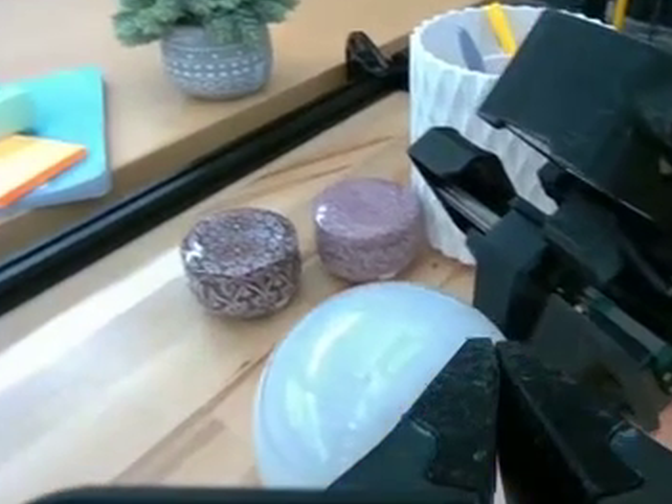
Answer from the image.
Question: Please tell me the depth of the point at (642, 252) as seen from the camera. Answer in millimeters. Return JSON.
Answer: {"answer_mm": 166}

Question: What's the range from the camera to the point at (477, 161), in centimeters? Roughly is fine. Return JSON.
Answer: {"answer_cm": 22}

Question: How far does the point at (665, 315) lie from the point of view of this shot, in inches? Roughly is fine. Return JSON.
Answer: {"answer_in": 7}

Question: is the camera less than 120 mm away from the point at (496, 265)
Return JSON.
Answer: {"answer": false}

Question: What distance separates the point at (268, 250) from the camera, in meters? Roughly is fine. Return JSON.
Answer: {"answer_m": 0.33}

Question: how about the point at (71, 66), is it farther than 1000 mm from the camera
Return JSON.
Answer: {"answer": false}

